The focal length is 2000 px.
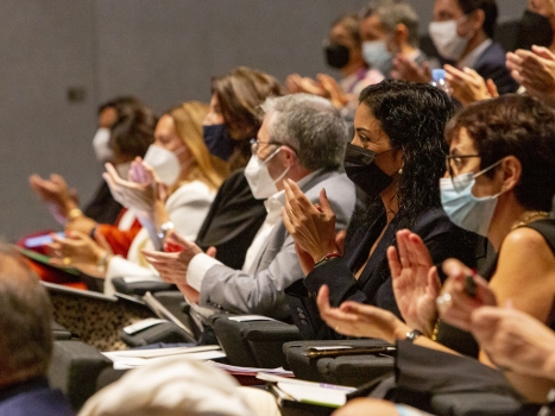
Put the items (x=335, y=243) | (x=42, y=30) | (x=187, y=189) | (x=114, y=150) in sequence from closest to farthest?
(x=335, y=243), (x=187, y=189), (x=114, y=150), (x=42, y=30)

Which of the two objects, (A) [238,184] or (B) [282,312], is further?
(A) [238,184]

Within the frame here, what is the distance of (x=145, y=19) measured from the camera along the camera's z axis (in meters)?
13.4

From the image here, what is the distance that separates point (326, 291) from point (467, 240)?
1003mm

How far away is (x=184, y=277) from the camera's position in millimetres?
6818

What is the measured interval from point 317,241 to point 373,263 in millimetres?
163

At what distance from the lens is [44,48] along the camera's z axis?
43.7 ft

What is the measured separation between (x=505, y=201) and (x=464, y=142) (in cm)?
21

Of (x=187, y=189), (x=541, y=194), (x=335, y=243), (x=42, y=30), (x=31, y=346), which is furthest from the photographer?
(x=42, y=30)

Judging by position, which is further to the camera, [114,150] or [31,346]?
[114,150]

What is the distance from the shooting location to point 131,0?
1335cm

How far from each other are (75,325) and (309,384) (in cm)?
269

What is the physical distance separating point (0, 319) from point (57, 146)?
1028 cm

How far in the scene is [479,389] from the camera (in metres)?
3.81

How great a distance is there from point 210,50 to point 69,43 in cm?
95

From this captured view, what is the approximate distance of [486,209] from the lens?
4371 mm

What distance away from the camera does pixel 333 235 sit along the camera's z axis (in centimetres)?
548

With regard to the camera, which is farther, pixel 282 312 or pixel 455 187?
pixel 282 312

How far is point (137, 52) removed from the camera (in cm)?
1344

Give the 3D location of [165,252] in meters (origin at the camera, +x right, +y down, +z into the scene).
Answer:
(-0.39, 0.15, 6.94)

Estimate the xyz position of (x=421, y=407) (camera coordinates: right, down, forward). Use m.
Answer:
(0.28, 0.39, 3.94)

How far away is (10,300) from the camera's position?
11.0 feet

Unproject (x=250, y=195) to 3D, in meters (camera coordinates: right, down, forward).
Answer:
(-0.10, -0.05, 7.52)
